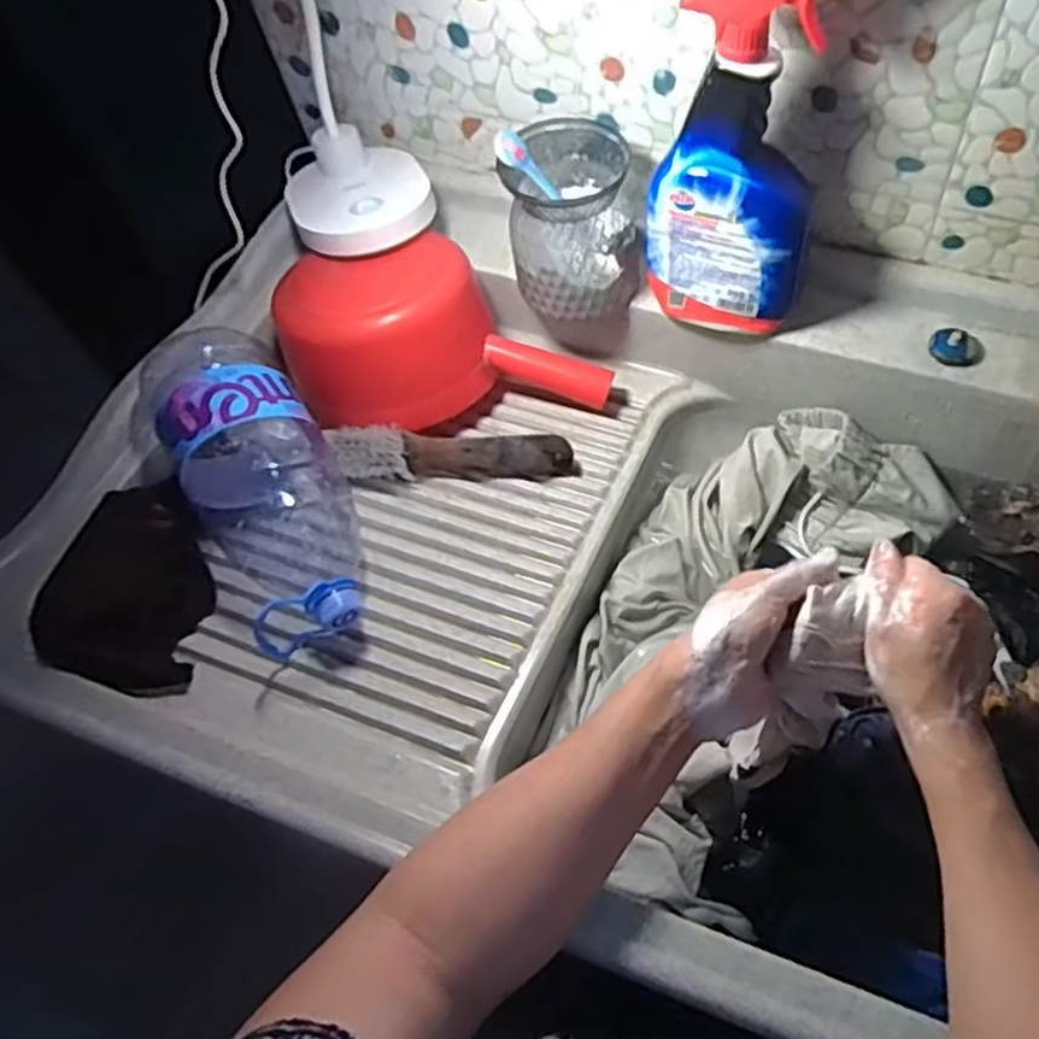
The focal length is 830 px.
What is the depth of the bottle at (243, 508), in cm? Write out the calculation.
Edge pixels: (182, 333), (348, 636)
True size: about 25.6 cm
Size in pixels = sqrt((348 - 182)^2 + (636 - 333)^2) = 345 px
Depth = focal length * true size / size in pixels = 830 * 25.6 / 345 = 61.6 cm
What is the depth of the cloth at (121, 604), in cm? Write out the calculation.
Edge pixels: (132, 487), (132, 697)
True size: about 15.1 cm
Size in pixels = 697 - 487 = 210 px
Depth = focal length * true size / size in pixels = 830 * 15.1 / 210 = 59.7 cm
